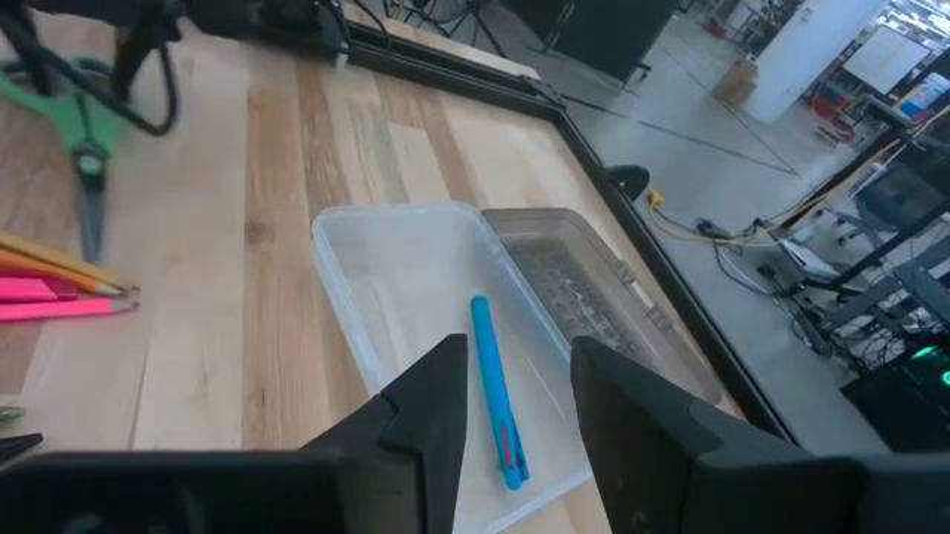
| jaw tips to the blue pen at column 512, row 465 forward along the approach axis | 4.6 inches |
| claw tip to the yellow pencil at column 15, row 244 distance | 10.3 inches |
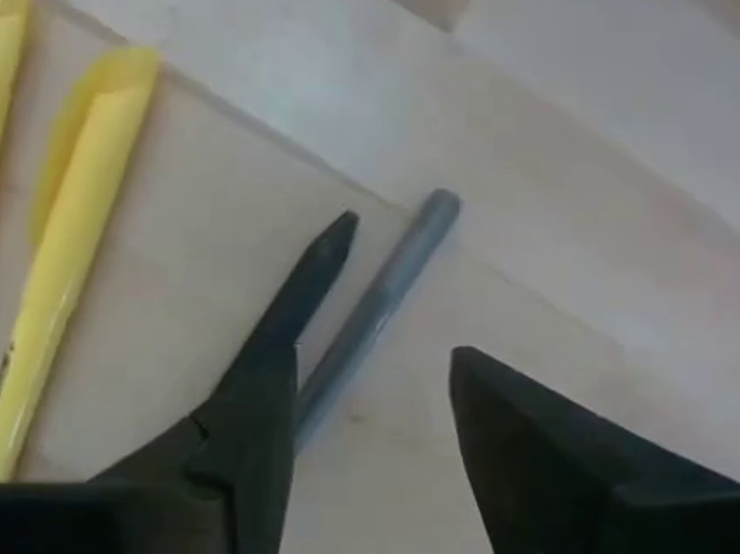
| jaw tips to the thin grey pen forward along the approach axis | 0.9 inches |
